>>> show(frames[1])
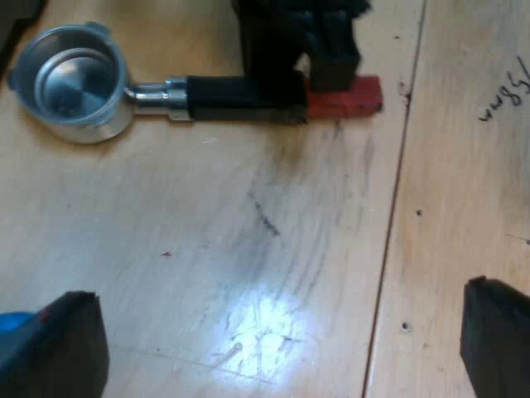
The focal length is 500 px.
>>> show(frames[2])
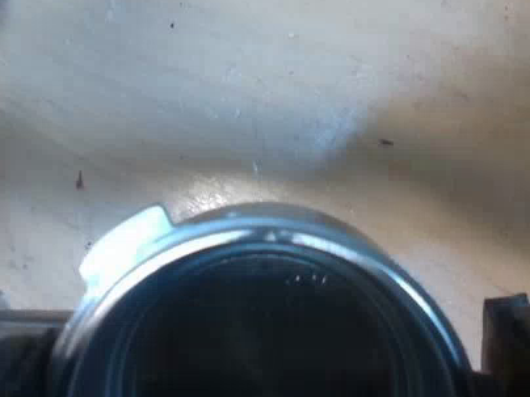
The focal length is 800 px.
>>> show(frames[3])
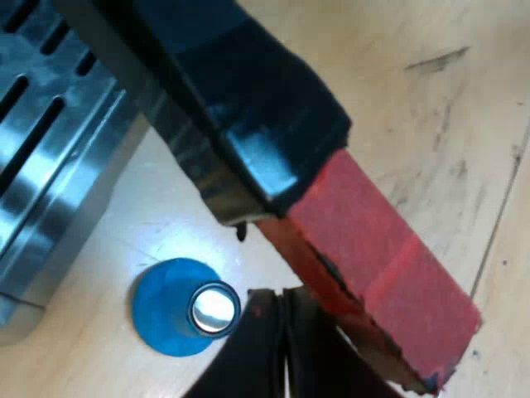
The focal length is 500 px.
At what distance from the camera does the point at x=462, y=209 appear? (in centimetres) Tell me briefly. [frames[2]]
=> Approximately 24.1 centimetres.
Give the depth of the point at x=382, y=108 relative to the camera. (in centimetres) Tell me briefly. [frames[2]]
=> About 24.2 centimetres from the camera.
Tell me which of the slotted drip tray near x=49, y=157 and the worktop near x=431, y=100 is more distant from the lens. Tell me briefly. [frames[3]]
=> The farther one is the worktop.
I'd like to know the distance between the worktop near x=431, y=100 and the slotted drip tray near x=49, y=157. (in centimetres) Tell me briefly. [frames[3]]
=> Roughly 26.4 centimetres in a straight line.
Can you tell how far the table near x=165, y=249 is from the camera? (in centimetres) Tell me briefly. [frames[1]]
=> Close to 28.5 centimetres.
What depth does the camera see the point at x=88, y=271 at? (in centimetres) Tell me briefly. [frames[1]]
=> 27.6 centimetres, roughly.
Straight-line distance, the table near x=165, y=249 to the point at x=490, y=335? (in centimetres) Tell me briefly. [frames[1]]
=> Straight line: 20.8 centimetres.
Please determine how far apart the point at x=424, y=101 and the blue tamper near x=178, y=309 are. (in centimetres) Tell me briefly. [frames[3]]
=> Around 23.9 centimetres, point to point.
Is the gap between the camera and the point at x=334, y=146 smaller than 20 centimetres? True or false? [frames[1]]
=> false
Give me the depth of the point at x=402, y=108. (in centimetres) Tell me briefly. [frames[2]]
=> Roughly 24.1 centimetres from the viewpoint.
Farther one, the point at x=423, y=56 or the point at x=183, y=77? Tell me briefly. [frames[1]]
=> The farther one is the point at x=423, y=56.
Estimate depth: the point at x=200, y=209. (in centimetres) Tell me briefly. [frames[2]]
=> Estimated at 26.2 centimetres.
